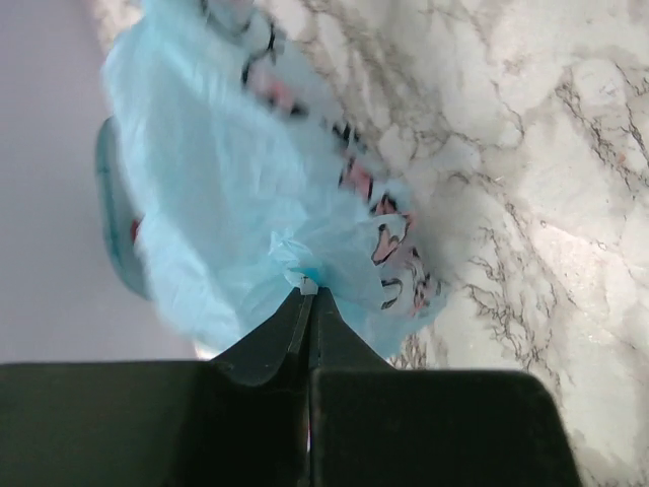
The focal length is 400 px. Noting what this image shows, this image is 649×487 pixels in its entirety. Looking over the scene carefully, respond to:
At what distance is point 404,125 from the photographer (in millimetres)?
374

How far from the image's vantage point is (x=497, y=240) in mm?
346

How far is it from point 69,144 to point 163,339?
1.090ft

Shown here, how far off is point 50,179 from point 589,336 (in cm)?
67.8

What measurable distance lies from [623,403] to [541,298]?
100 millimetres

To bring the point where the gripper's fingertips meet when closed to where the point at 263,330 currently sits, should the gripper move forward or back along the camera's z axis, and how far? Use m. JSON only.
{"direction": "back", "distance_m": 0.052}

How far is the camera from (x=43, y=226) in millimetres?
544

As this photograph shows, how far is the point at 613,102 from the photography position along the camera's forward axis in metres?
0.28

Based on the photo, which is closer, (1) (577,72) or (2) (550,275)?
(1) (577,72)

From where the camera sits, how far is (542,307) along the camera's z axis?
13.20 inches

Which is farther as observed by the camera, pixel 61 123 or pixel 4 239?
pixel 61 123

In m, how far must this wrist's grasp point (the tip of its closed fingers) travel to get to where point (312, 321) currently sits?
0.04

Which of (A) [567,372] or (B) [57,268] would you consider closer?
(A) [567,372]

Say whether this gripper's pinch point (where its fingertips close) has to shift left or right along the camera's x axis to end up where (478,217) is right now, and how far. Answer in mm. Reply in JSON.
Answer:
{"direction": "right", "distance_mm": 140}

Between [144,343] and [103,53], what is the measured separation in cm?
48.5

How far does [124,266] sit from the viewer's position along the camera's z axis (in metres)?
0.60

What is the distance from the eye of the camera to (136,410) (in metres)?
0.03

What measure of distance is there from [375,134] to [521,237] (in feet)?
0.55

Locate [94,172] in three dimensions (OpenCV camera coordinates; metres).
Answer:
(-0.362, -0.117, 0.612)

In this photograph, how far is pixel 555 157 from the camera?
1.006 feet

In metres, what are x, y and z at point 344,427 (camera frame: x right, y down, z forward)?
(0.001, 0.013, 0.030)

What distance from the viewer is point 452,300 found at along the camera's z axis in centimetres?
38.2

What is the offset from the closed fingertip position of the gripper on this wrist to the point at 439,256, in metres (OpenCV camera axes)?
(0.114, -0.011, 0.231)

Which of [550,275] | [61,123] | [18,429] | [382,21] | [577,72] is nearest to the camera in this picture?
[18,429]

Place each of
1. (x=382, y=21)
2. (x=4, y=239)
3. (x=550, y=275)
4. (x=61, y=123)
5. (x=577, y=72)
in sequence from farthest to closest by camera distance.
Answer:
(x=61, y=123) → (x=4, y=239) → (x=382, y=21) → (x=550, y=275) → (x=577, y=72)

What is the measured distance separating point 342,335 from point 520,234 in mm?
289

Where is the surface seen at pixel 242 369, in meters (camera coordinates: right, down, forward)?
(-0.015, 0.022, 0.073)
